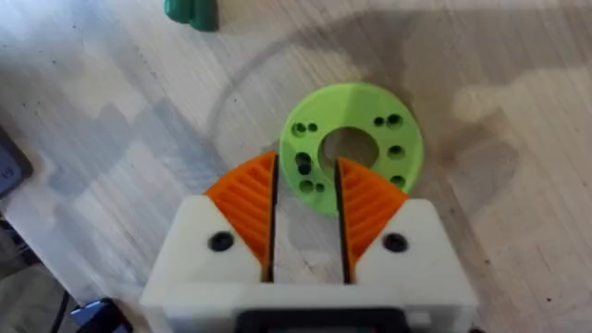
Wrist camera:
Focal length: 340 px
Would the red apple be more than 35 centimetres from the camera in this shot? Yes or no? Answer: No red apple visible
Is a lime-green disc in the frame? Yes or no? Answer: Yes
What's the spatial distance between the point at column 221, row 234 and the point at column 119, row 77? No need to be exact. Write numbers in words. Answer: Eighteen centimetres
